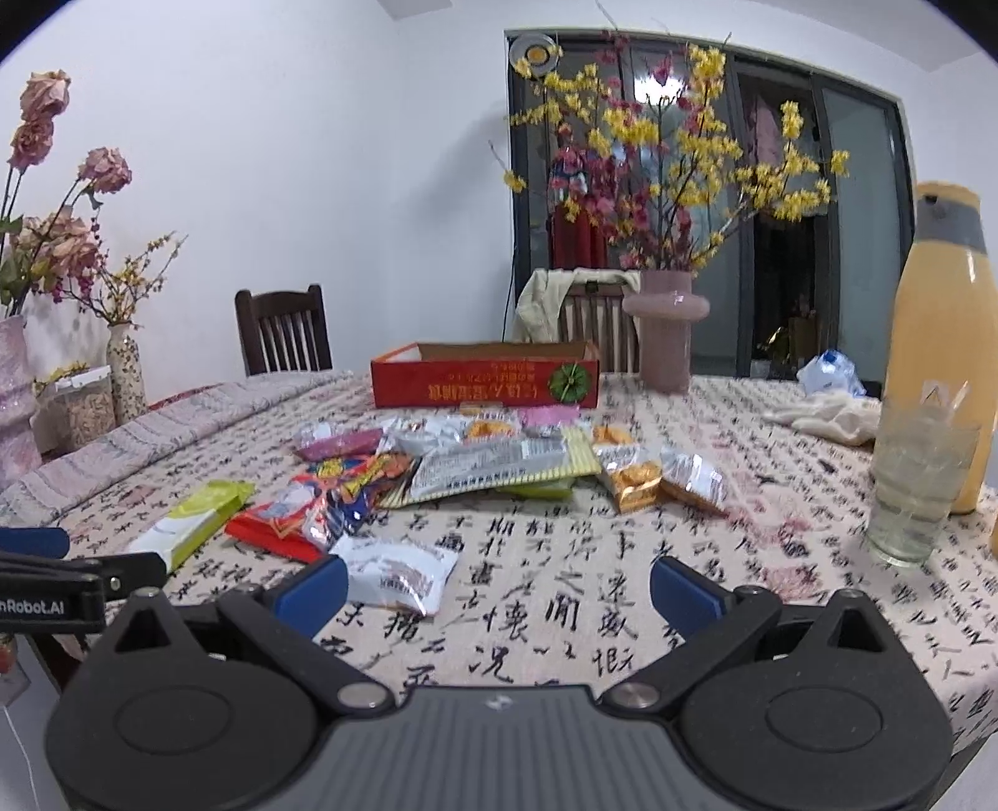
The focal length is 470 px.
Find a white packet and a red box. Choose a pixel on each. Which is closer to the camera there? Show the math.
White packet: at (400, 571), depth ≈ 24.6 cm
Red box: at (487, 381), depth ≈ 63.1 cm
Comparison: 24.6 < 63.1
Answer: white packet
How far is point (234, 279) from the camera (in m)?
1.02
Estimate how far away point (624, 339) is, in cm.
150.2
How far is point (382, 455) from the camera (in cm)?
40.7
